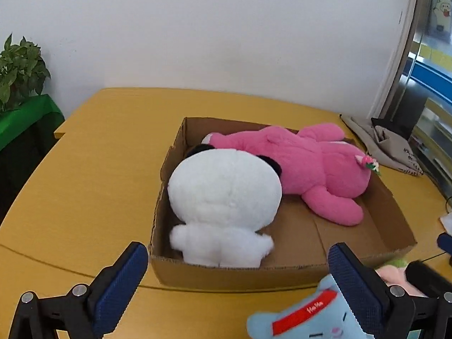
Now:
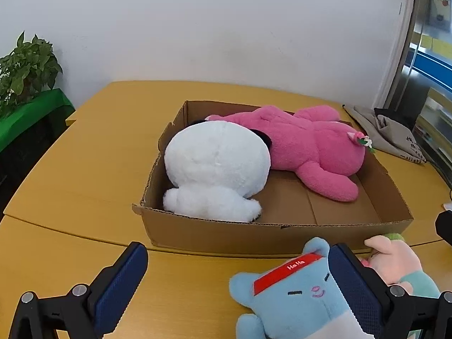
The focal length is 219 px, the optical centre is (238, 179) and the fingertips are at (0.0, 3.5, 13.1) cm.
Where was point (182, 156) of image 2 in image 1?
[192, 194]
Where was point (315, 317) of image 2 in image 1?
out of view
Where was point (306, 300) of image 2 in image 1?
out of view
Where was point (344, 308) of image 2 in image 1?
out of view
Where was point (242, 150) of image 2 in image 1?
[258, 189]
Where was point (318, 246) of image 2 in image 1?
[333, 284]
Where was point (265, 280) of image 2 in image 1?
[284, 322]
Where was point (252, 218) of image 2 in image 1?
[265, 254]
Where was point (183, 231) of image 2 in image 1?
[198, 277]
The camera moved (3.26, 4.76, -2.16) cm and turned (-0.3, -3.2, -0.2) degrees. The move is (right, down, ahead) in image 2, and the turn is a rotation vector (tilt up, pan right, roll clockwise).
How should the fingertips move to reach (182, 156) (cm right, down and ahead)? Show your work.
In image 1: (192, 194)
Lens distortion: small
Corrected for the turn = (192, 194) rotated by (0.3, 3.2, 0.2) degrees = (205, 193)
Shift in y = 193 − 156 = 37 px
Pixels from centre = 193 − 179 = 14 px
Depth = (focal length × move down − pixels from centre × move ahead) ÷ shift = (219 × 4.76 − 14 × (-2.16)) ÷ 37 = (1042.44 − (-30.24)) ÷ 37 = 1072.68 ÷ 37 = 29.0 cm
Right of the camera ≈ -7.5 cm
Down from the camera ≈ -3.2 cm
From the fingertips = (right, down, depth) − fingertips = (-7.5, -3.2, 29.0) − (0.0, 3.5, 13.1) = (-7.5, -6.7, 15.9) cm
Between the fingers? no
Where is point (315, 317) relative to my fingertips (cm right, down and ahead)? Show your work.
In image 1: out of view, so can't triangulate
Depth by eye ≈ 17.0 cm
Right of the camera ≈ 7.4 cm
Down from the camera ≈ 13.2 cm
From the fingertips = (right, down, depth) − fingertips = (7.4, 13.2, 17.0) − (0.0, 3.5, 13.1) = (7.4, 9.7, 3.9) cm
Between the fingers? no
